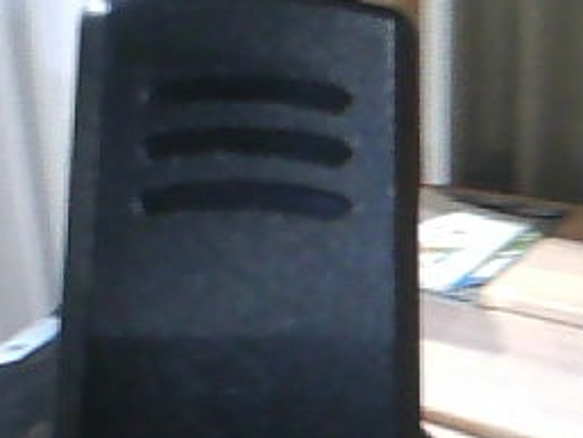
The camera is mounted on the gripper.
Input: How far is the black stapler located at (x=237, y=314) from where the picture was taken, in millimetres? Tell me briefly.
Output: 98 millimeters or so.
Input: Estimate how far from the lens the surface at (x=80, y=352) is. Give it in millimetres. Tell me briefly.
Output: Roughly 96 millimeters from the viewpoint.
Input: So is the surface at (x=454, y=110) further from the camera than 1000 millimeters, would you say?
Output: Yep
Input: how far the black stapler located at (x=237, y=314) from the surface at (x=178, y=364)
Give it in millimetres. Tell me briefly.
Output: ~7 millimeters
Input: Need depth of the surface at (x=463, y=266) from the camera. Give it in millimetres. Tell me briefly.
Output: That's 1143 millimeters.
